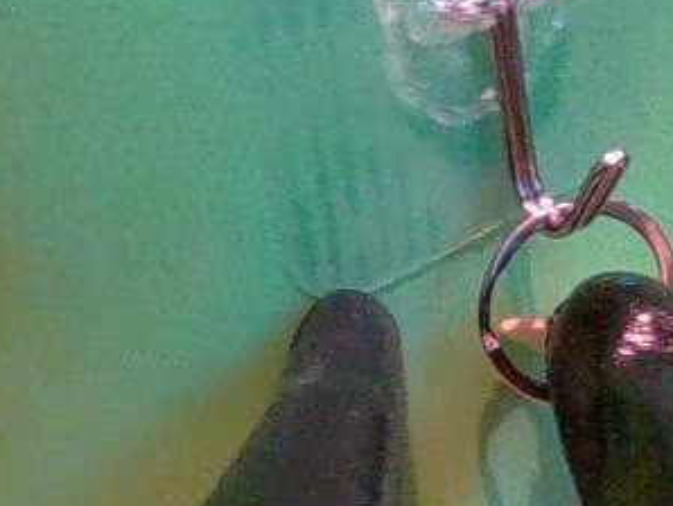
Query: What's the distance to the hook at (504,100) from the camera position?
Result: ~107 mm.
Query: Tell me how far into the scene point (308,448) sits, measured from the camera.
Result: ~74 mm.
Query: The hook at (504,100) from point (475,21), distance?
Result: ~10 mm.
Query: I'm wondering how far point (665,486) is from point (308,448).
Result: ~28 mm.
